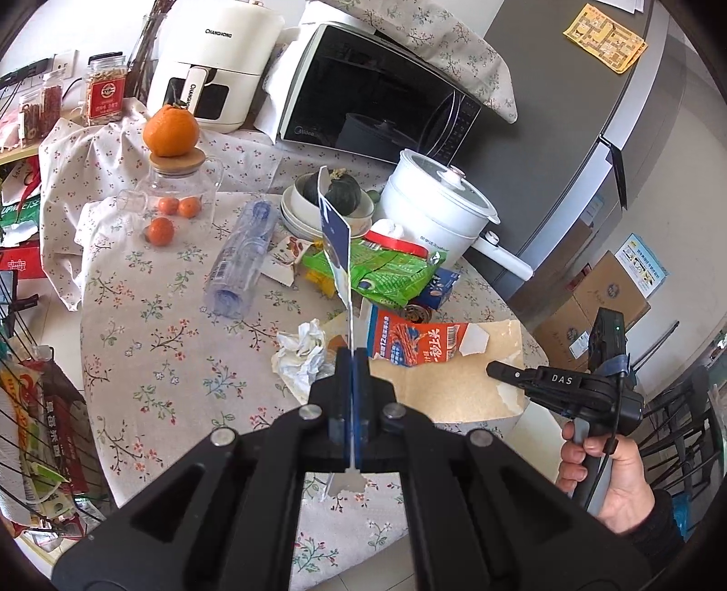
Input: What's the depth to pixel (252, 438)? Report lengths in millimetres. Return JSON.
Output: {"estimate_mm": 70}
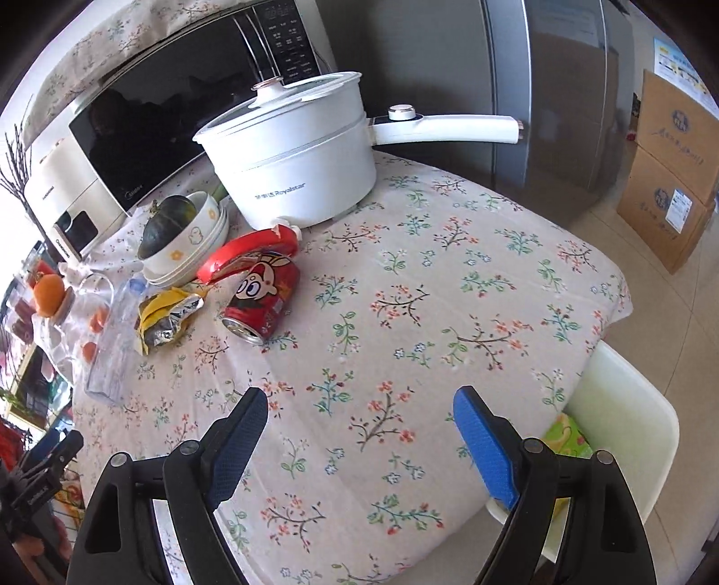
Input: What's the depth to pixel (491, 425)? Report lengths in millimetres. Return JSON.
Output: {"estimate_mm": 83}
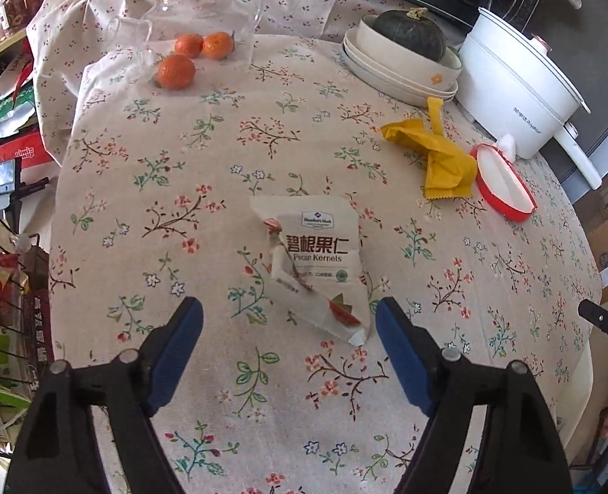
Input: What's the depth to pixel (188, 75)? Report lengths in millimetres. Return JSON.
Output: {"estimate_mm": 214}
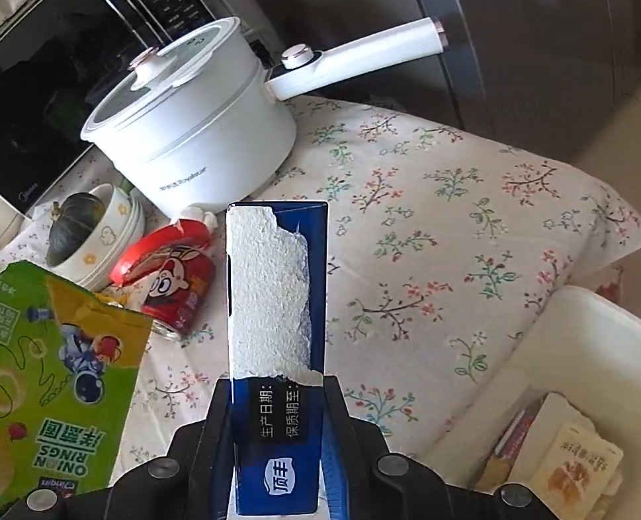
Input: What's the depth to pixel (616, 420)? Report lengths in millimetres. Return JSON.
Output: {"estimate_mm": 288}
